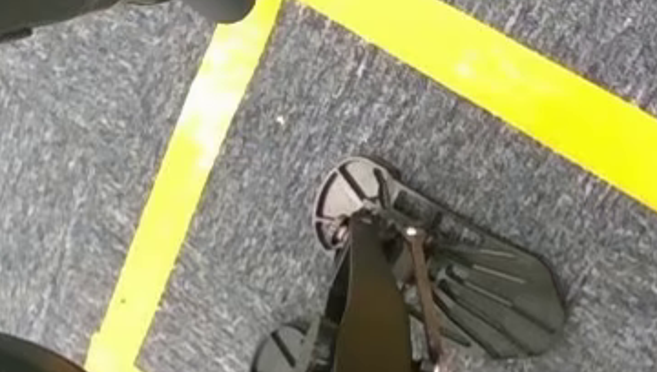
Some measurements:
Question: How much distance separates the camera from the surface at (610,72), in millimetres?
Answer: 557 mm

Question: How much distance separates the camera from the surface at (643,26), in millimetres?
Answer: 542 mm

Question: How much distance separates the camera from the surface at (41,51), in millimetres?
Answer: 866 mm

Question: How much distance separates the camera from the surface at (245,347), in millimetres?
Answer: 768 mm

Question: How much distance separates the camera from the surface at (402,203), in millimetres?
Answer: 637 mm

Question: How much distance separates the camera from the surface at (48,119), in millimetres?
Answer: 872 mm

